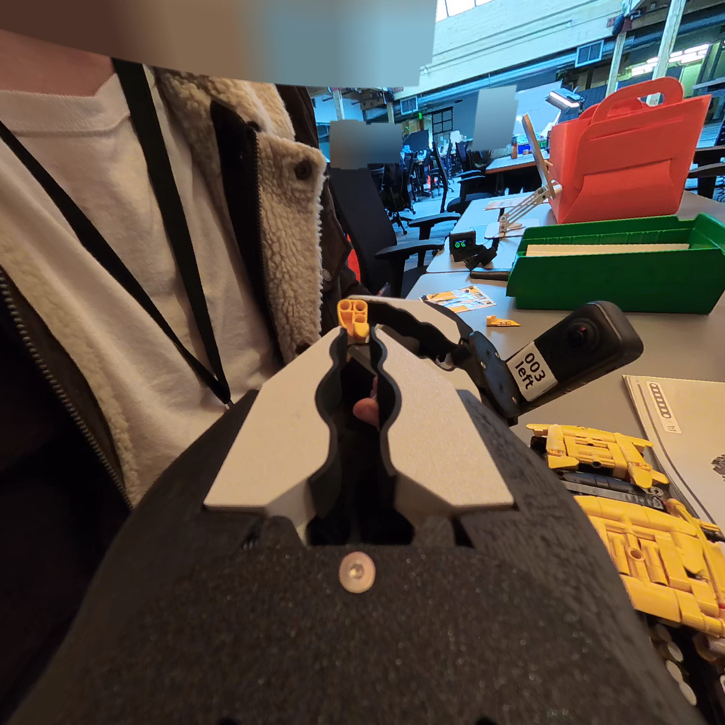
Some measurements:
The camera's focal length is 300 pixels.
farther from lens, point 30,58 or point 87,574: Point 87,574.
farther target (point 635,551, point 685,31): Point 685,31.
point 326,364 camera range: 10.7 centimetres.
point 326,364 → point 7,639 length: 22.6 centimetres.
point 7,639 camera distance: 15.6 centimetres.
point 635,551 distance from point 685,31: 759.2 centimetres.
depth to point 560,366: 21.4 centimetres.
